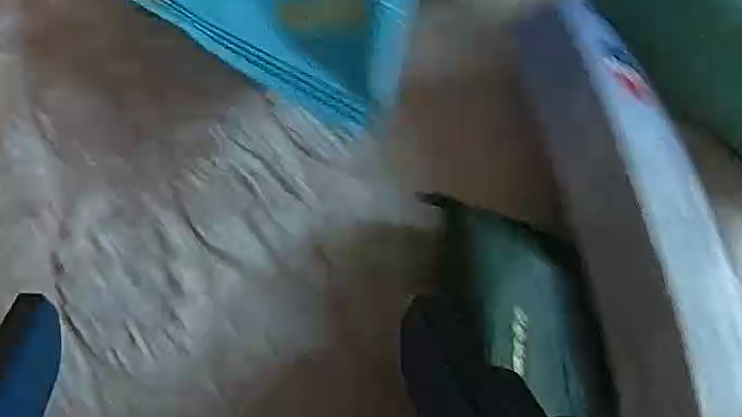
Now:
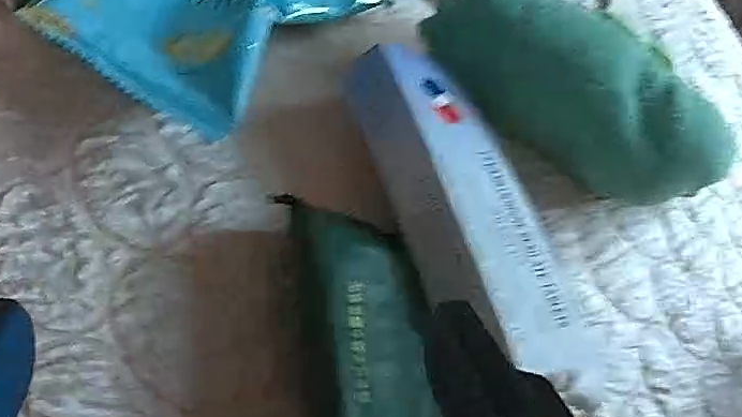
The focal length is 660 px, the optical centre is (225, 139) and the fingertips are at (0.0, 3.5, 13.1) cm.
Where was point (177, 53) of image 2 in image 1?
[294, 16]
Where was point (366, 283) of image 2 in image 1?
[529, 307]
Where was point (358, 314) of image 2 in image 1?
[521, 348]
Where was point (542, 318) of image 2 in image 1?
[718, 334]
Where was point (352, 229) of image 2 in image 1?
[515, 235]
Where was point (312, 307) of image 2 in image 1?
[475, 351]
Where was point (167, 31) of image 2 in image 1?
out of view
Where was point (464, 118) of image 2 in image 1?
[643, 91]
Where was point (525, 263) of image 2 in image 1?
[704, 268]
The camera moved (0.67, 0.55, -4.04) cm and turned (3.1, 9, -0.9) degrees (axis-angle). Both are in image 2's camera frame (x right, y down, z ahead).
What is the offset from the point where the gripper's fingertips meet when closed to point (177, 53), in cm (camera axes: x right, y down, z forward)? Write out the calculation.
Match in image 1: (294, 16)
Lens distortion: too large to triangulate
Depth by eye ≈ 19.1 cm
Right of the camera = (x - centre x) × depth / focal length = (177 - 225) × 19.1 / 660 = -1.4 cm
Down from the camera = (y - centre y) × depth / focal length = (53 - 139) × 19.1 / 660 = -2.5 cm
From the fingertips = (right, down, depth) - fingertips = (-1.4, -2.5, 19.1) - (0.0, 3.5, 13.1) = (-1.4, -6.0, 6.0) cm
Between the fingers? no
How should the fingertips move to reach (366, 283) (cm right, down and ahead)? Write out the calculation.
Match in image 1: (529, 307)
Lens distortion: too large to triangulate
Depth by eye ≈ 16.2 cm
Right of the camera ≈ 3.6 cm
Down from the camera ≈ 3.7 cm
From the fingertips = (right, down, depth) - fingertips = (3.6, 3.7, 16.2) - (0.0, 3.5, 13.1) = (3.6, 0.2, 3.1) cm
Between the fingers? no
